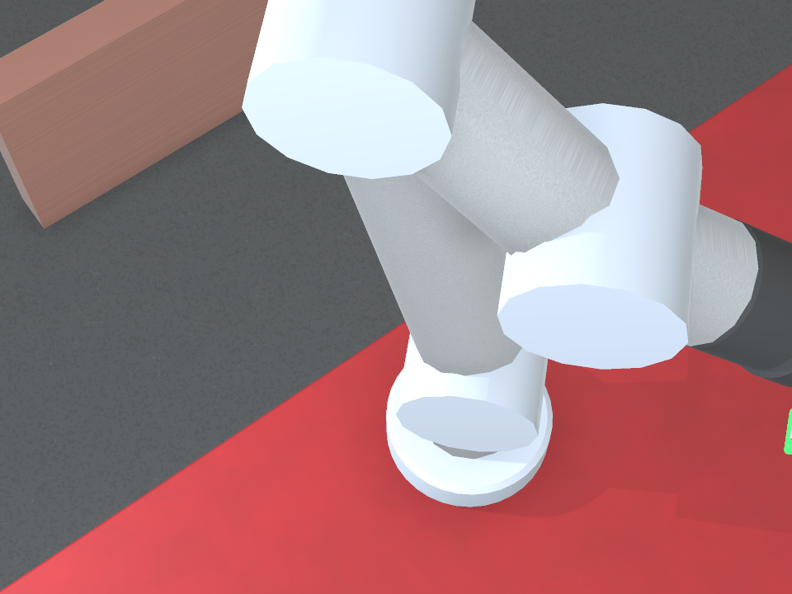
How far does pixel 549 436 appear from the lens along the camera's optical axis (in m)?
0.97

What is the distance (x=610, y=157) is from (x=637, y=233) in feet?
0.13

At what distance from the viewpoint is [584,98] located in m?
2.26

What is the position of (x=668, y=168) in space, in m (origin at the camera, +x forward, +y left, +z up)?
(0.648, -0.125, 0.059)

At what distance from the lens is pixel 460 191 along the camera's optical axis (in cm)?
62.1

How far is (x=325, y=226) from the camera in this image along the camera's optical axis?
2152 millimetres

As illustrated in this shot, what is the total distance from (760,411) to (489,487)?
0.700ft

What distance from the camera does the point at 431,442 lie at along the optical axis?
3.174ft

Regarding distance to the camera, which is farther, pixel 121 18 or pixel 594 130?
pixel 121 18

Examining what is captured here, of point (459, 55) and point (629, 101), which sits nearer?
point (459, 55)

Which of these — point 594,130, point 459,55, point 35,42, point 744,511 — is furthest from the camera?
point 35,42

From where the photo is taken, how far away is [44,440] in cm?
199.7

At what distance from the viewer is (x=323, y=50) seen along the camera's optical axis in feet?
1.80

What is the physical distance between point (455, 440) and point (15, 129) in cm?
120.9

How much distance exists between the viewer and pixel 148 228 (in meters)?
2.15

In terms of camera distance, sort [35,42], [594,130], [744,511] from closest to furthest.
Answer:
[594,130] < [744,511] < [35,42]

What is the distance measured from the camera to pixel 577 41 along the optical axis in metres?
2.31

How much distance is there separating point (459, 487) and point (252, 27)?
1.27 metres

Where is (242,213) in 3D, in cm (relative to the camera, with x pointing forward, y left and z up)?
(216.2, 23.5, 12.8)

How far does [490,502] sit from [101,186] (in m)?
1.32

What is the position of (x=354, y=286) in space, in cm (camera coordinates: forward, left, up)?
(210.6, 6.2, 1.5)

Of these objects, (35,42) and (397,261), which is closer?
(397,261)

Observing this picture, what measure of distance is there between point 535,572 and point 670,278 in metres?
0.39
